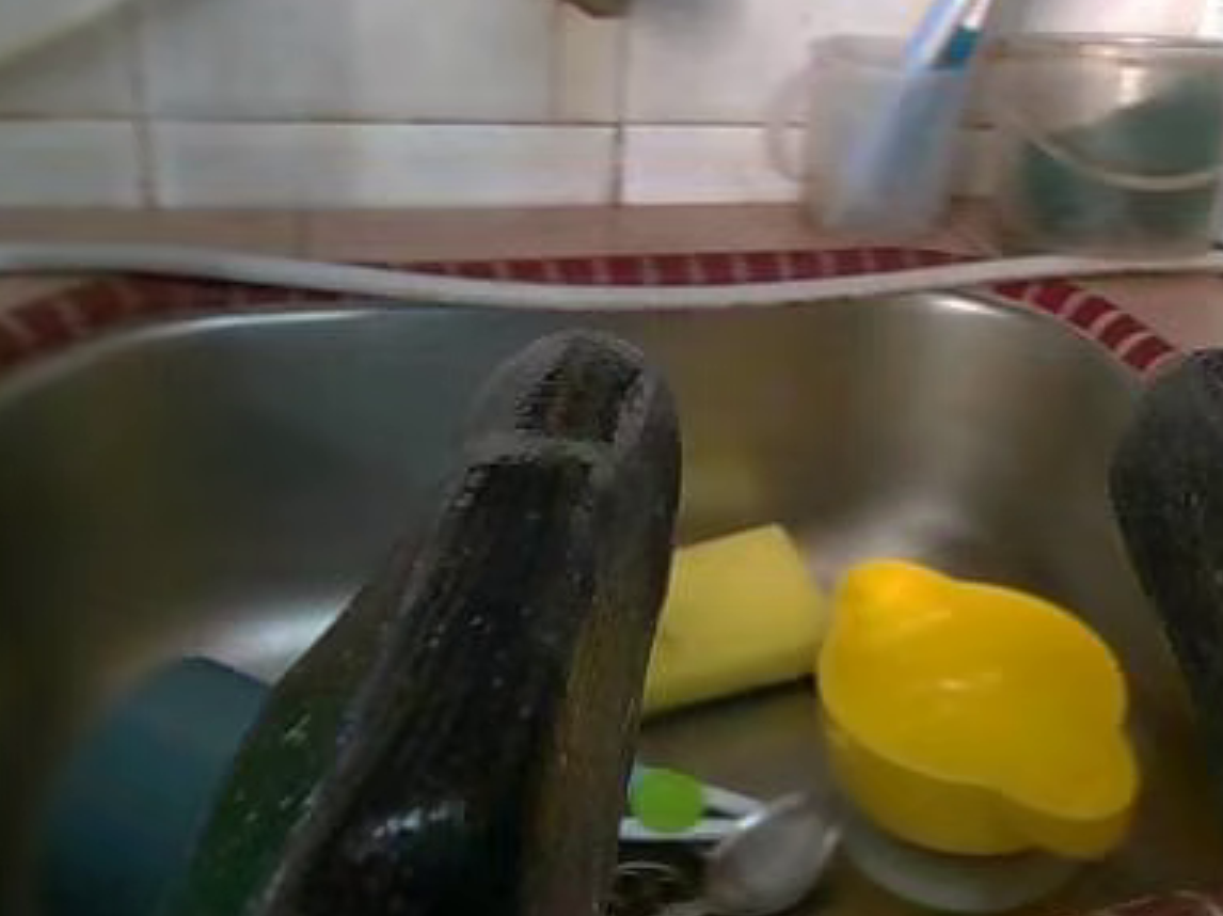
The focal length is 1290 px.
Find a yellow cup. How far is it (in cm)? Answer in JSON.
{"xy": [974, 715], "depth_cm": 43.3}
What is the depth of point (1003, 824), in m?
0.40
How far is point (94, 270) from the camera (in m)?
0.44
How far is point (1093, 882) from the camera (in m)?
0.41
